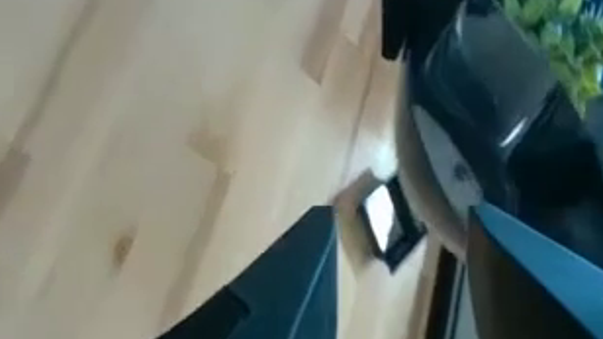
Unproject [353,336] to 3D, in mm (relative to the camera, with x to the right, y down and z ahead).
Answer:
(38, 116, 454)

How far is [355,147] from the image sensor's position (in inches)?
18.74

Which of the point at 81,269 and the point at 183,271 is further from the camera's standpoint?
the point at 183,271

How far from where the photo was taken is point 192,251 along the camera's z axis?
0.363m

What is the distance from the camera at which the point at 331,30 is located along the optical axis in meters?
0.470

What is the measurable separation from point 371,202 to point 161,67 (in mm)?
192

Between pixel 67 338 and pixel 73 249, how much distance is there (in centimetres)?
4.0

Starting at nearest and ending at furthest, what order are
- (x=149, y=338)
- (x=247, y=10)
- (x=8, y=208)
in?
(x=8, y=208) < (x=149, y=338) < (x=247, y=10)

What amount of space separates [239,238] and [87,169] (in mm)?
103

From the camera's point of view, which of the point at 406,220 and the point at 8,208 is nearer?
the point at 8,208

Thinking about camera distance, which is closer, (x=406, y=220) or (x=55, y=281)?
(x=55, y=281)

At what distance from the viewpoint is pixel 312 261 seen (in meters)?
0.083

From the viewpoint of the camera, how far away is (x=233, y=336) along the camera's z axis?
65 mm

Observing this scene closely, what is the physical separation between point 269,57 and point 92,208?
0.512 ft

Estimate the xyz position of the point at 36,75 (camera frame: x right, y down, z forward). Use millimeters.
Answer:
(-124, -45, 309)

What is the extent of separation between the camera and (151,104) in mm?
352

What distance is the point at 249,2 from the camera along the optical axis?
0.411 metres

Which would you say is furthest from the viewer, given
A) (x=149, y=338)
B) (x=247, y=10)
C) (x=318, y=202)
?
(x=318, y=202)

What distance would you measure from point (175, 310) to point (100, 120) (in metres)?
0.108

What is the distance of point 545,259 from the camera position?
81 mm

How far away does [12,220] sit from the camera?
0.971 feet

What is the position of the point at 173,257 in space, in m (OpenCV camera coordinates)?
(-0.068, 0.047, 0.355)

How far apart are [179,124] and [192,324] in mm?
304
